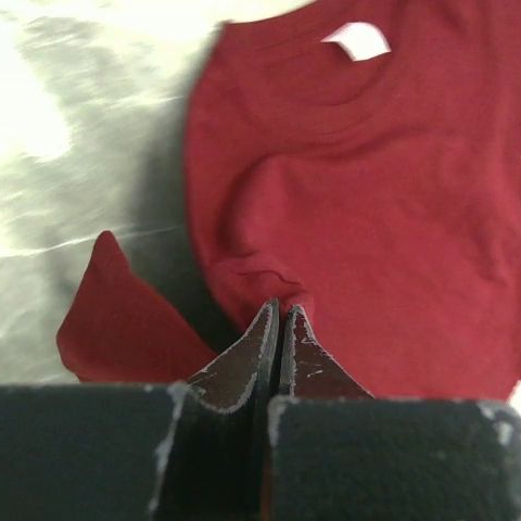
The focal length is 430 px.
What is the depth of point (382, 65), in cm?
31.7
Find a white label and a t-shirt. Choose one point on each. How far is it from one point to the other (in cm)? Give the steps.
White label: at (364, 42), depth ~ 30.2 cm
T-shirt: at (359, 189), depth ~ 32.5 cm
Offset across the image ~ 10.1 cm
Depth offset = 32.5 - 30.2 = 2.3 cm
Straight-line distance = sqrt(offset across the image**2 + depth offset**2) = sqrt(10.1**2 + 2.3**2) = 10.4 cm
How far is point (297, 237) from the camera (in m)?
0.297
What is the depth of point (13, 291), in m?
0.197
